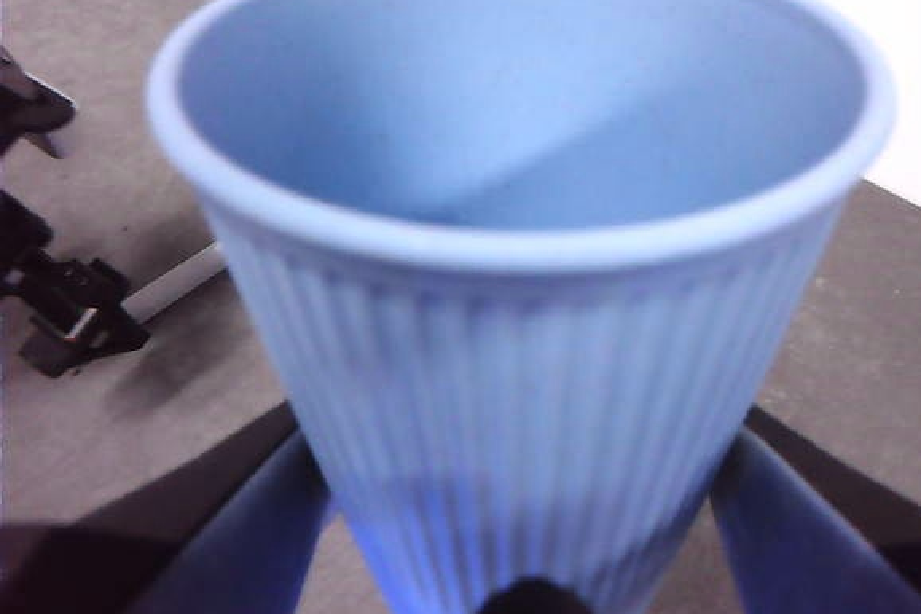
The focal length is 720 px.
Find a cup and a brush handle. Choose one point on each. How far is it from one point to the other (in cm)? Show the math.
Cup: at (526, 279), depth ≈ 5.4 cm
Brush handle: at (172, 283), depth ≈ 48.3 cm
Offset in the image plane ≈ 23.5 cm
Depth offset = 48.3 − 5.4 = 42.9 cm
Distance = √(offset in the image plane² + depth offset²) = √(23.5² + 42.9²) = 48.9 cm
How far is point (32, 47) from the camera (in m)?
0.623
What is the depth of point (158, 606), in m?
0.073
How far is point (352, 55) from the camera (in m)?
0.104
